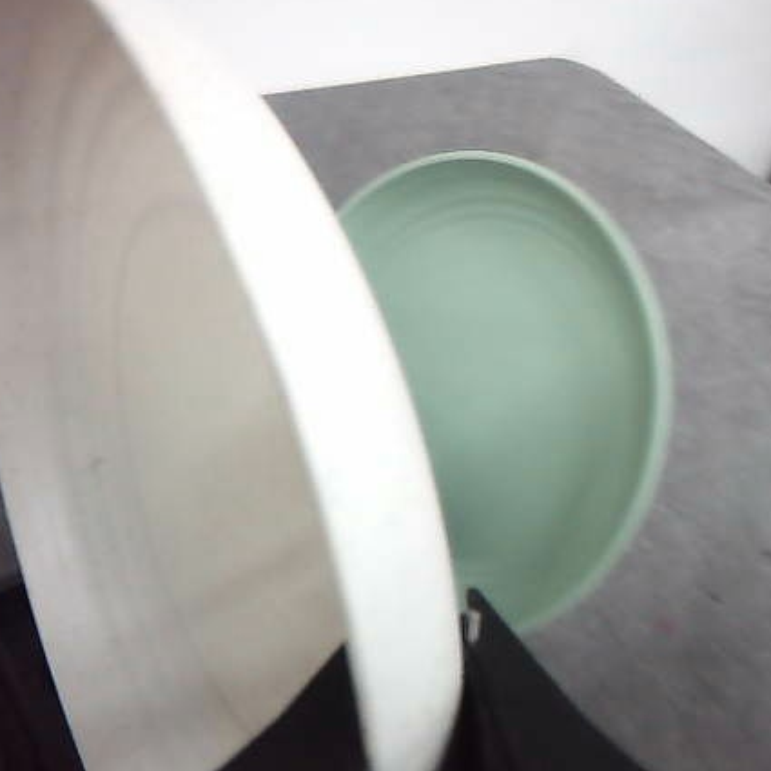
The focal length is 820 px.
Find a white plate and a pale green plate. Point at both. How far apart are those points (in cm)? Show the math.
White plate: at (214, 474), depth ≈ 17.7 cm
Pale green plate: at (517, 298), depth ≈ 34.7 cm
Offset in the image plane ≈ 10.5 cm
Depth offset = 34.7 − 17.7 = 17.0 cm
Total distance = √(offset in the image plane² + depth offset²) = √(10.5² + 17.0²) = 20.0 cm
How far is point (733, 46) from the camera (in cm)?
108.4
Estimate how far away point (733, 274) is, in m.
0.672
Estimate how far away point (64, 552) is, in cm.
22.8
